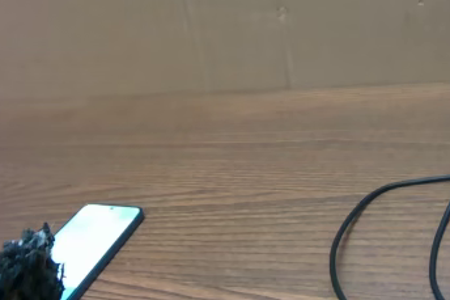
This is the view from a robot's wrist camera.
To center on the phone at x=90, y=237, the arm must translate left.
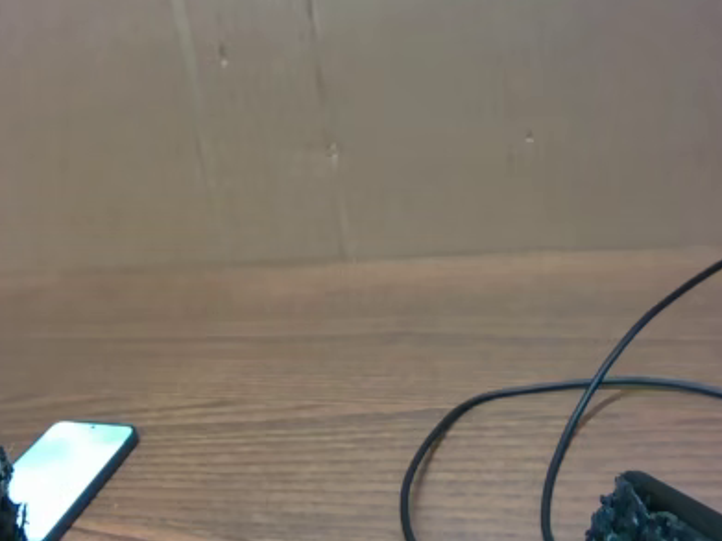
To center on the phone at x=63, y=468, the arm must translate left.
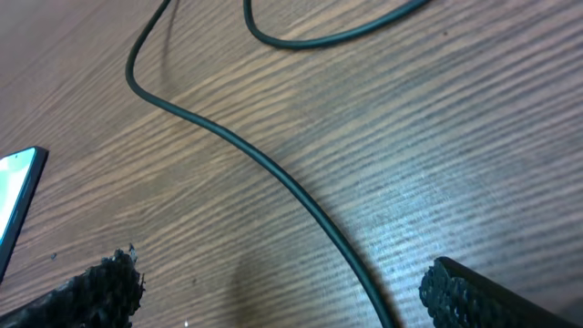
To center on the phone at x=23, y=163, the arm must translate left.
